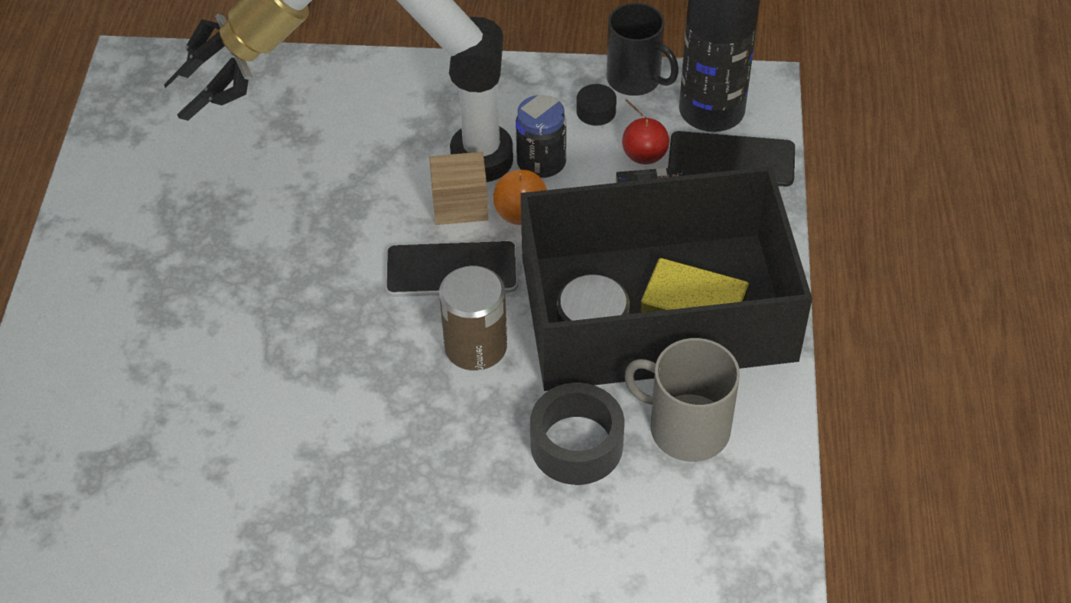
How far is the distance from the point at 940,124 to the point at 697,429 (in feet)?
4.709

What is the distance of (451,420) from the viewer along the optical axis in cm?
179.0

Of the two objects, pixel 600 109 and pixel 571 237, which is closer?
pixel 571 237

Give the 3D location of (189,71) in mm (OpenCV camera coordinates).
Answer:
(-432, -287, 1965)

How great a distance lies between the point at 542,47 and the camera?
3068mm

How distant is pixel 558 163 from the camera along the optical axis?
1998 mm

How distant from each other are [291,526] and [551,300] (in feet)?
1.369

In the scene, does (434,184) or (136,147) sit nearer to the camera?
(434,184)

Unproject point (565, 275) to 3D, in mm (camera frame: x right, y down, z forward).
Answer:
(37, -31, 1914)

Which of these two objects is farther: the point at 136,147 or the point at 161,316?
the point at 136,147

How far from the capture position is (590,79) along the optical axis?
2125 millimetres

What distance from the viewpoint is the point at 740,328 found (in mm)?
1767

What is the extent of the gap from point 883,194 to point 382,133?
44.08 inches

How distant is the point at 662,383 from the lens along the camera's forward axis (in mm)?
1760

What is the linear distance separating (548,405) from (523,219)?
0.232 meters

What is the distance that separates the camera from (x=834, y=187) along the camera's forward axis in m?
2.837

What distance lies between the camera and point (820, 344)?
103.25 inches
